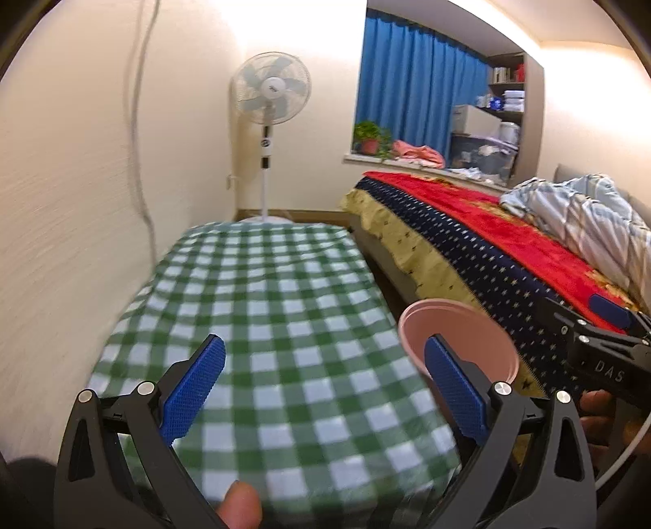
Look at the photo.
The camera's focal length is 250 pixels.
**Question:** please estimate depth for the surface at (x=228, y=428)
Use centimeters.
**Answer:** 21.0 centimeters

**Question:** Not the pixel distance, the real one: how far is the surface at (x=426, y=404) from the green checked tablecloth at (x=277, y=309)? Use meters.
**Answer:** 0.272 meters

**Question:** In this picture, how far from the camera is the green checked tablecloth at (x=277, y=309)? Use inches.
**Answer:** 16.1 inches

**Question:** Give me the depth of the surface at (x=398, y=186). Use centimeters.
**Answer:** 92.0 centimeters

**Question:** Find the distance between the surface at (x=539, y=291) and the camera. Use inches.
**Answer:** 13.1 inches

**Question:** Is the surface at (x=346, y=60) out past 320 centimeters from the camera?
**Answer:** no

